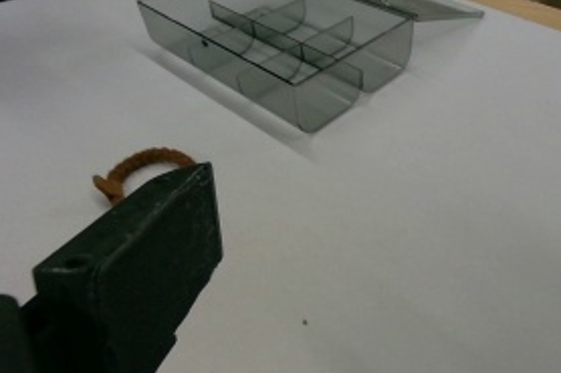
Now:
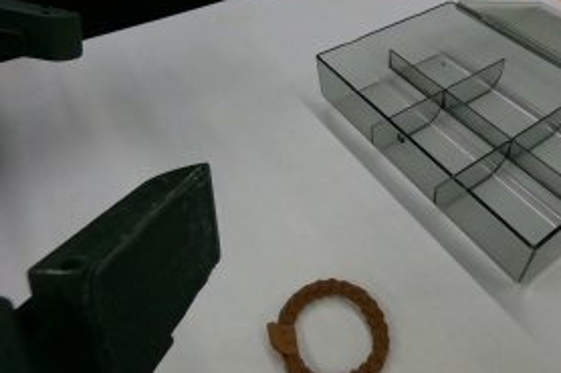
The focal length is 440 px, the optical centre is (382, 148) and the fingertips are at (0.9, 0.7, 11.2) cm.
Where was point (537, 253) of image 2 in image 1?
[299, 91]
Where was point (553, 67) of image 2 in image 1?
out of view
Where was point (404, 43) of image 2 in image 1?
out of view
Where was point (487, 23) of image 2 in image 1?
out of view
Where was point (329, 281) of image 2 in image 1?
[154, 149]
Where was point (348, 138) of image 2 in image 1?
[176, 68]
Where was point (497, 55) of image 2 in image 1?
out of view
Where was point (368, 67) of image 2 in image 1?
[193, 17]
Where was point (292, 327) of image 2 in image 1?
[119, 184]
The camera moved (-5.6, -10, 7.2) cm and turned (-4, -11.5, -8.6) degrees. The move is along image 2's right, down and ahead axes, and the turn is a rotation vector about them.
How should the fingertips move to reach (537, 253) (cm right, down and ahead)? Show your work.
In image 1: (299, 91)
Lens distortion: small
Without the rotation = (299, 91) rotated by (4, 11.5, 8.6) degrees = (399, 55)
Shift in y = 55 - 253 = -198 px
Pixels from centre = 55 - 148 = -93 px
Depth = (focal length * move down - pixels from centre * move ahead) / shift = (440 * (-10) - (-93) * 7.2) / (-198) = (-4400 - (-669.6)) / (-198) = -3730.4 / (-198) = 18.8 cm
Right of the camera = (x - centre x) * depth / focal length = (537 - 382) * 18.8 / 440 = 6.6 cm
Down from the camera = (y - centre y) * depth / focal length = (253 - 148) * 18.8 / 440 = 4.5 cm
From the fingertips = (right, down, depth) - fingertips = (6.6, 4.5, 18.8) - (0.9, 0.7, 11.2) = (5.7, 3.8, 7.6) cm
Between the fingers? no
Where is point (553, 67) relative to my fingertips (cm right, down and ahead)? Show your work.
In image 1: out of view, so can't triangulate
Estimated depth ≈ 28.9 cm
Right of the camera = (x - centre x) * depth / focal length = (553 - 382) * 28.9 / 440 = 11.2 cm
Down from the camera = (y - centre y) * depth / focal length = (67 - 148) * 28.9 / 440 = -5.3 cm
From the fingertips = (right, down, depth) - fingertips = (11.2, -5.3, 28.9) - (0.9, 0.7, 11.2) = (10.3, -6.0, 17.7) cm
Between the fingers? no
